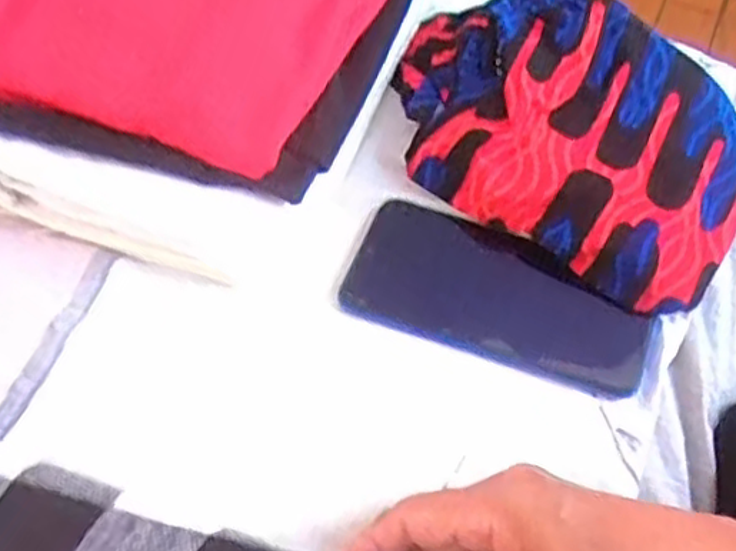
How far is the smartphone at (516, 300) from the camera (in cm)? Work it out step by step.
Edges: (354, 251), (651, 350)
Real span across the view ≈ 16.8 cm
Span in pixels = √((651 - 354)² + (350 - 251)²) = 313 px
Focal length ≈ 870 px
Depth = focal length × real span / span in pixels = 870 × 16.8 / 313 = 46.7 cm
